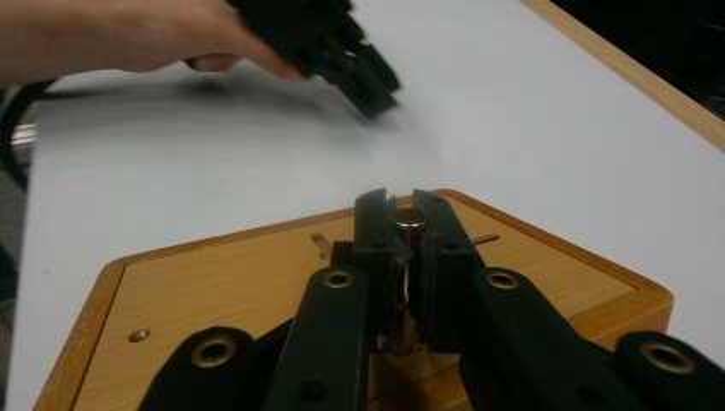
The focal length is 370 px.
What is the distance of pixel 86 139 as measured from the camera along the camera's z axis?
0.249 m

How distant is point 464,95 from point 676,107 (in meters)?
0.244

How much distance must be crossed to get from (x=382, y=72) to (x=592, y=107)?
21.1 cm

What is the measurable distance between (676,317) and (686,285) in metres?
0.029

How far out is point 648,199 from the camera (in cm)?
27.1

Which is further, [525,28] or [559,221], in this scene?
[525,28]

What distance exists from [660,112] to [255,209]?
1.229ft

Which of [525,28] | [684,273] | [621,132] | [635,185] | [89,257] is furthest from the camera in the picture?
[525,28]

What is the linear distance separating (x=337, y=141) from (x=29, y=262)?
19.2 centimetres

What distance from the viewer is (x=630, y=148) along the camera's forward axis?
0.306 m

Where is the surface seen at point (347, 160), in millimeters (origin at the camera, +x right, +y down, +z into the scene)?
(-10, -32, 264)

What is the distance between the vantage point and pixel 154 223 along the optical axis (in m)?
0.216

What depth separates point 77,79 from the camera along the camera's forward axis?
11.31 inches

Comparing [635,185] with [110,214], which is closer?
[110,214]

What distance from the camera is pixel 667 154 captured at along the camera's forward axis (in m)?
0.305

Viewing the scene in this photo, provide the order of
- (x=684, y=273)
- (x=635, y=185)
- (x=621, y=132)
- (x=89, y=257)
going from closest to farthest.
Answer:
(x=89, y=257), (x=684, y=273), (x=635, y=185), (x=621, y=132)

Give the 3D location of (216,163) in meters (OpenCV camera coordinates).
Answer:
(-0.097, -0.028, 0.249)

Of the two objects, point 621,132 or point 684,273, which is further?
point 621,132

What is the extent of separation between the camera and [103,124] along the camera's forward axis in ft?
0.851

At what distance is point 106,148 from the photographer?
0.247 m

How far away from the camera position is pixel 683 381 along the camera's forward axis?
50 millimetres

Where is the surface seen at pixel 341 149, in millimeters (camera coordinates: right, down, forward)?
(-15, -40, 269)

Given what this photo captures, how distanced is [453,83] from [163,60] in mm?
237
